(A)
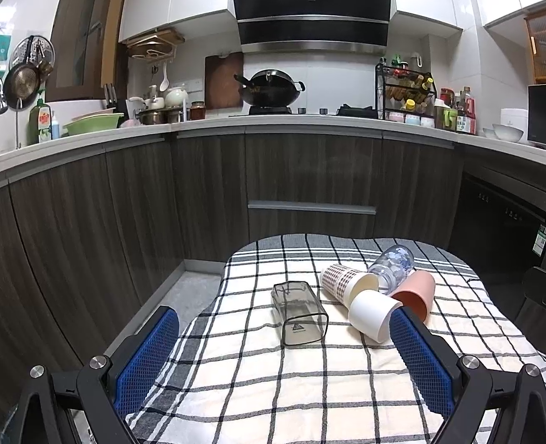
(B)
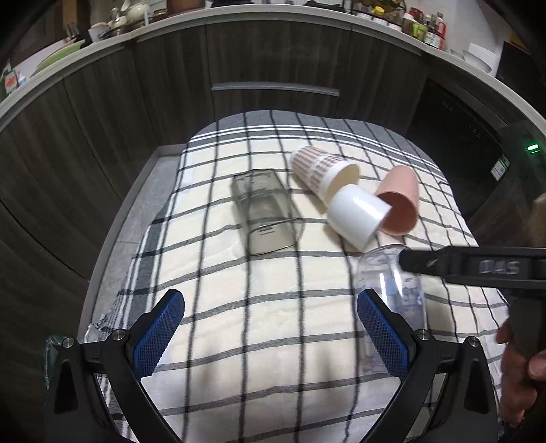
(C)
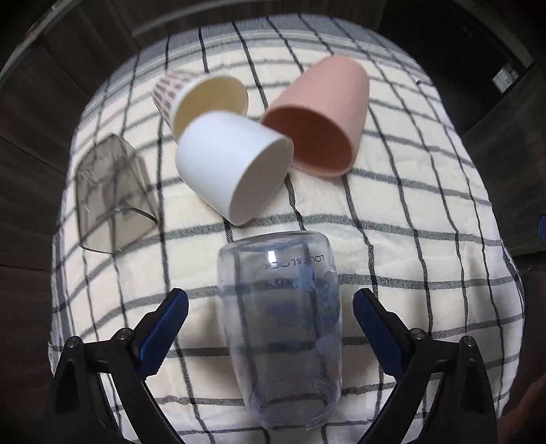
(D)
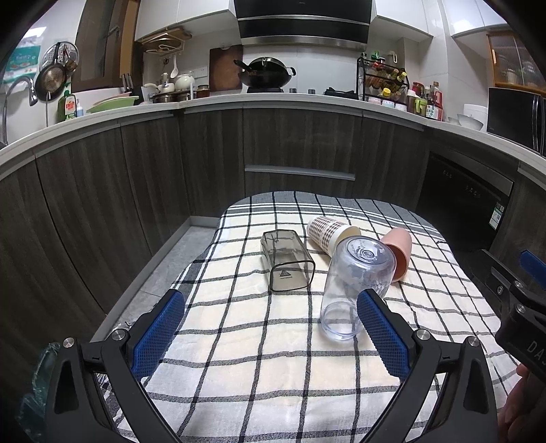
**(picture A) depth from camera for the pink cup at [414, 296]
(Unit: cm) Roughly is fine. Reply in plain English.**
It's about 34 cm away.

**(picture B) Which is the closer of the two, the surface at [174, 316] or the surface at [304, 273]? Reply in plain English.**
The surface at [174, 316], it seems.

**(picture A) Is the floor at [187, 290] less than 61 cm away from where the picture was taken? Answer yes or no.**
no

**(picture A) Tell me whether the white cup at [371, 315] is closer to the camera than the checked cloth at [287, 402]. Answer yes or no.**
no

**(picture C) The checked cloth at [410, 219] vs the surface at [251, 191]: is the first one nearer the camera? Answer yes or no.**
no

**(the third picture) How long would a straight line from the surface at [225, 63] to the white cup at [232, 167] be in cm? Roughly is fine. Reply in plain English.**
That's roughly 22 cm.

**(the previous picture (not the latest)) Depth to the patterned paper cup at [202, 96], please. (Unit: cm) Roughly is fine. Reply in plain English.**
Around 12 cm.

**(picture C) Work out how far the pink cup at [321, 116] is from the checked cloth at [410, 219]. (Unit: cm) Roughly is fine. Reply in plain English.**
I'd say 12 cm.

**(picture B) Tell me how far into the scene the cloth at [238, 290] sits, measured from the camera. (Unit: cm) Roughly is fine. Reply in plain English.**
Estimated at 22 cm.

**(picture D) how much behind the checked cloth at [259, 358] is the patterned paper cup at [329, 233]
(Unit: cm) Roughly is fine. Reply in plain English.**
14 cm behind.

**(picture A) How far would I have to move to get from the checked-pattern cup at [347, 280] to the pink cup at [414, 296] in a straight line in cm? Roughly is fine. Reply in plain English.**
11 cm

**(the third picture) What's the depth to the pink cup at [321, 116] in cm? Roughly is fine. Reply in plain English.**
About 11 cm.

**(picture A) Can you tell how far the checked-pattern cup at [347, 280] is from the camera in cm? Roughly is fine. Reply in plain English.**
I'd say 40 cm.

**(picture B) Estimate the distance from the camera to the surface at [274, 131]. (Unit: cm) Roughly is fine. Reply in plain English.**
Its depth is about 41 cm.

